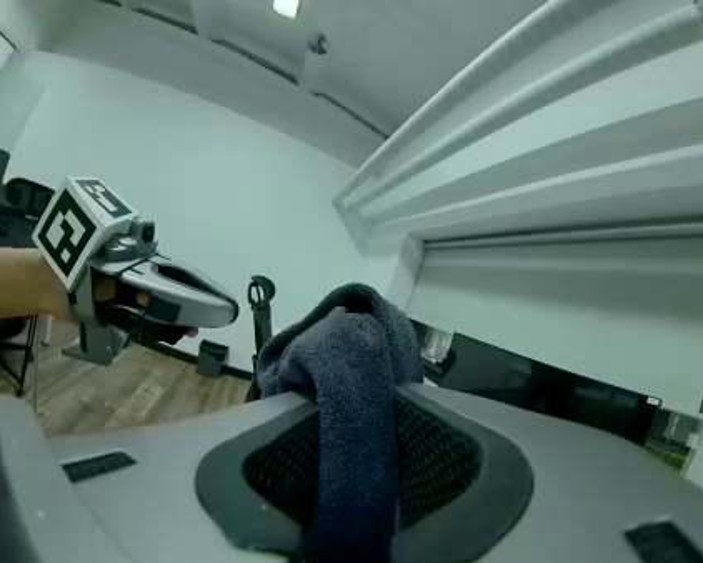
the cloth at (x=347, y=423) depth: 3.5 inches
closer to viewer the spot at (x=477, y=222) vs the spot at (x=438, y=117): The spot at (x=438, y=117)
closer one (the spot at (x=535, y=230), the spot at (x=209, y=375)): The spot at (x=535, y=230)
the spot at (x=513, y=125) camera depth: 32.4 inches
